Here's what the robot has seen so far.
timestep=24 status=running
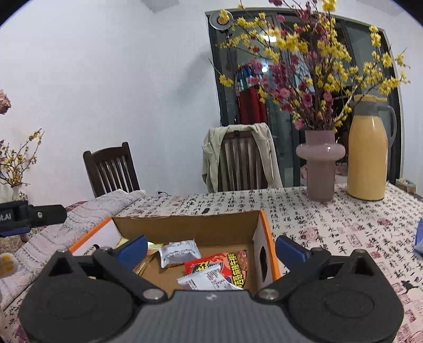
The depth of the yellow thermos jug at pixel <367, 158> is 17 in.
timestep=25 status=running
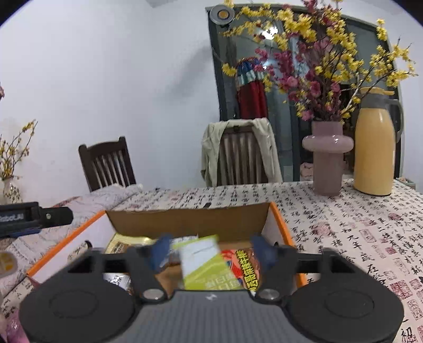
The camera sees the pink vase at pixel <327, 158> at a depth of 18 in.
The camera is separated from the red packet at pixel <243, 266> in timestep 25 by 9 in.
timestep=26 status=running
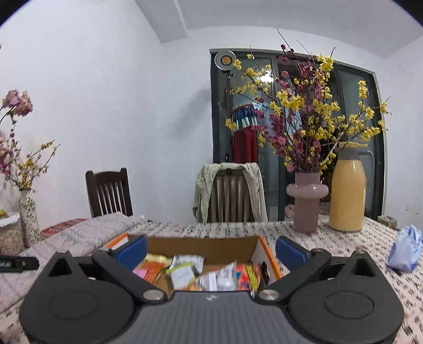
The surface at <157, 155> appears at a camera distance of 77 in.
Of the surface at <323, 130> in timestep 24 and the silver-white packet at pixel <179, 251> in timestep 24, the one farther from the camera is the surface at <323, 130> in timestep 24.
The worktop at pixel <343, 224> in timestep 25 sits 13 in from the camera.
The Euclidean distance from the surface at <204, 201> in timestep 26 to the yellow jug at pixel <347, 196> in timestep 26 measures 42 in.
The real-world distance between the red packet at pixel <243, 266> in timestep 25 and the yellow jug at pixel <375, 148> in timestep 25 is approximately 19 in.
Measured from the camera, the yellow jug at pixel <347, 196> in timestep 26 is 22 in away.
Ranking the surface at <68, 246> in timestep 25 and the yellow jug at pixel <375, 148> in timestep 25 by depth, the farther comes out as the yellow jug at pixel <375, 148> in timestep 25.
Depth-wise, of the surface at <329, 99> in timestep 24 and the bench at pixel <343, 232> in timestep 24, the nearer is the bench at pixel <343, 232> in timestep 24.
